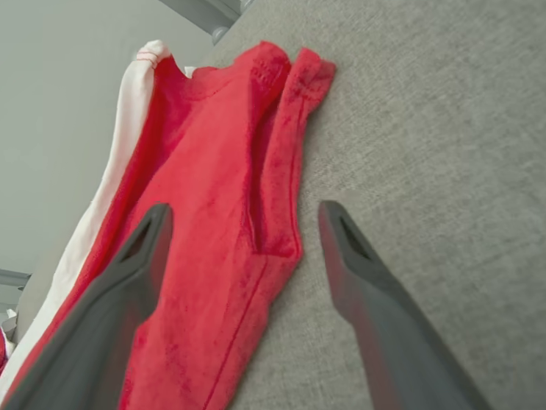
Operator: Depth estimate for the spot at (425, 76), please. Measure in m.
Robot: 0.130
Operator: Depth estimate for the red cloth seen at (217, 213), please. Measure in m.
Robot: 0.152
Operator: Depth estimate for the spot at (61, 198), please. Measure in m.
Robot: 0.827
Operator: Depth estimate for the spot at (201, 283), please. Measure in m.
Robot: 0.146
